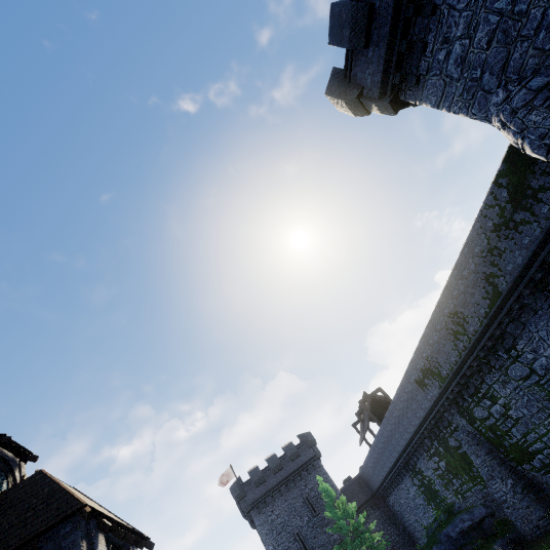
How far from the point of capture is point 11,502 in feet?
39.5

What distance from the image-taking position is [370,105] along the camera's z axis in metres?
13.6

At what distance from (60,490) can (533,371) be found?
21.3 m

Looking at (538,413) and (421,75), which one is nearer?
(421,75)

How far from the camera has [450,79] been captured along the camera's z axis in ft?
36.7

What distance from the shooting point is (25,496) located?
12111mm

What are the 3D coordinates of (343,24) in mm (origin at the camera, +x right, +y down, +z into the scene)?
(2528, -9524, 12414)

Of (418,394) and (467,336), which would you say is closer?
(467,336)

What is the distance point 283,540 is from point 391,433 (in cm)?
1793

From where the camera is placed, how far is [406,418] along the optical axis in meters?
27.5

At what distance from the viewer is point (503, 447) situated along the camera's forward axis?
20842mm

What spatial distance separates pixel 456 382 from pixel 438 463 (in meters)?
10.6

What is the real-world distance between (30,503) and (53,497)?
40.1 inches

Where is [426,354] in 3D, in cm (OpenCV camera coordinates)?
(973, 513, 2222)

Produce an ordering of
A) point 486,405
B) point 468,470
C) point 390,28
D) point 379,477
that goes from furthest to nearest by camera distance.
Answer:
1. point 379,477
2. point 468,470
3. point 486,405
4. point 390,28

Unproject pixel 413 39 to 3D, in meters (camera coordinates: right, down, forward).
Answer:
(4.76, -8.24, 11.61)

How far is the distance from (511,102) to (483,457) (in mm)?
21005

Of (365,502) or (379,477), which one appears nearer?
(379,477)

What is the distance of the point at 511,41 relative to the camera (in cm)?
949

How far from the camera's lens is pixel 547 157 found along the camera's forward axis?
973 cm

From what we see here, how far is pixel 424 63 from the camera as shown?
459 inches

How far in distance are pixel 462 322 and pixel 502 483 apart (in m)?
10.4

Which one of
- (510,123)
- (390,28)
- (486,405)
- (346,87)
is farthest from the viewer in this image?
(486,405)
